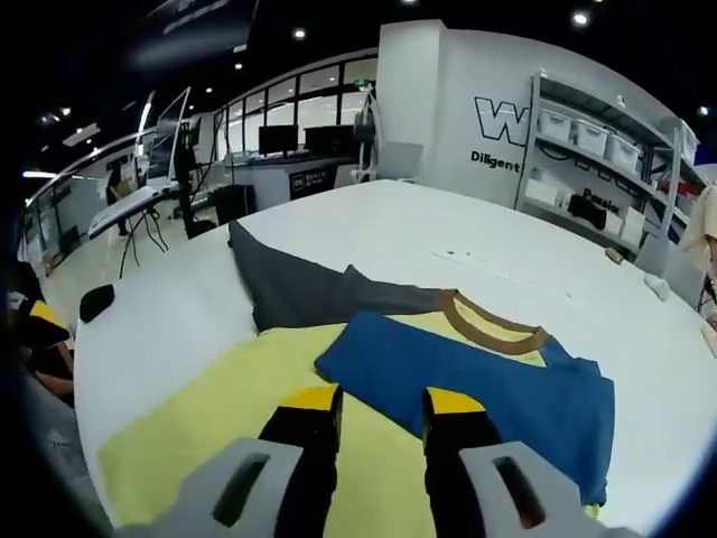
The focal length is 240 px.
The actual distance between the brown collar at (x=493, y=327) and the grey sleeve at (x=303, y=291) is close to 219 millimeters.
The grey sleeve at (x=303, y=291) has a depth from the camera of 268 millimeters.
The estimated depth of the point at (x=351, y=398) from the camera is 162 millimeters.
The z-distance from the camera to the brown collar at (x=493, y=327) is 229 millimeters.
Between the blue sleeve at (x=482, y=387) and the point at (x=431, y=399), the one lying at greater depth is the blue sleeve at (x=482, y=387).
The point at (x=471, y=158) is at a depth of 2062 millimeters.
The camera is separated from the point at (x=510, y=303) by 275 millimeters.
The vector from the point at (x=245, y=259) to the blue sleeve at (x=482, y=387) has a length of 332 millimeters.
